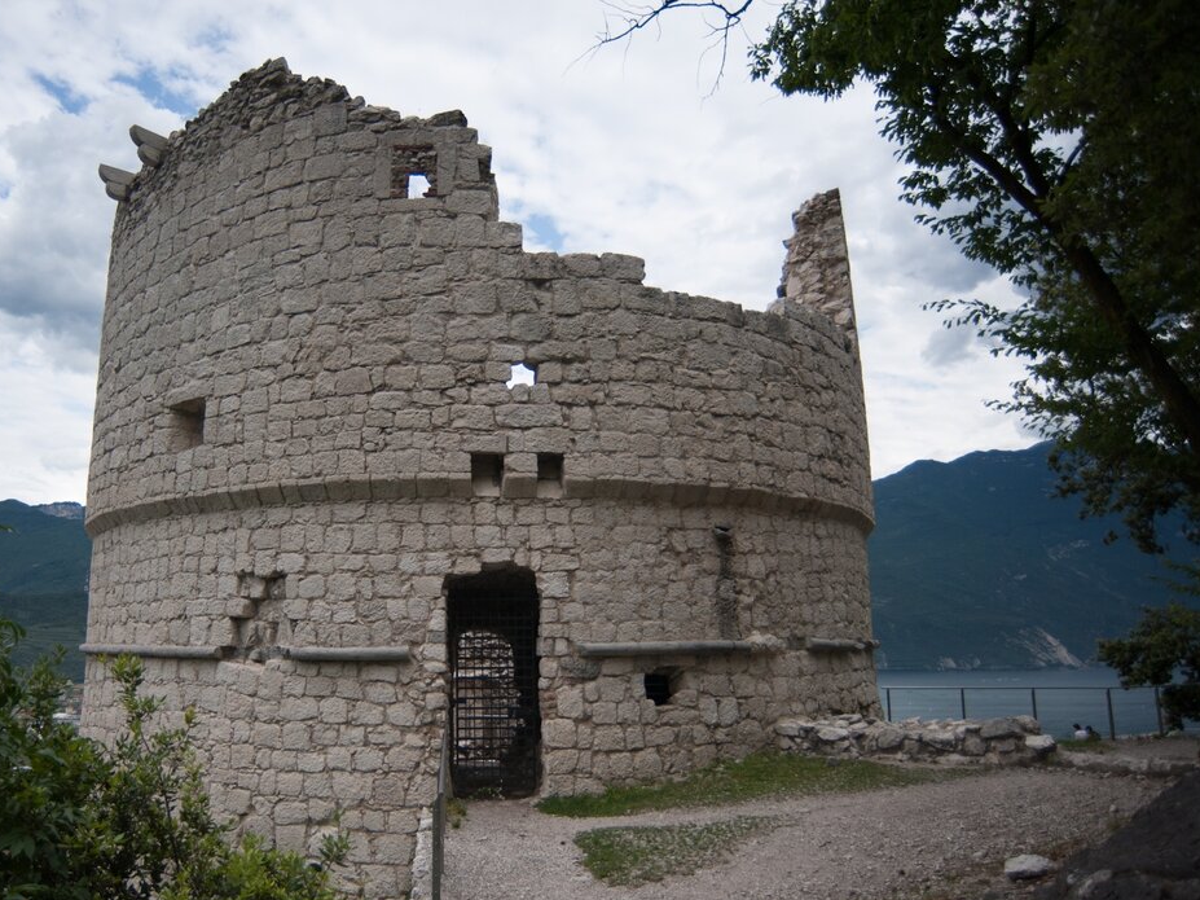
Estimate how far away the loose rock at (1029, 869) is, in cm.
460.2
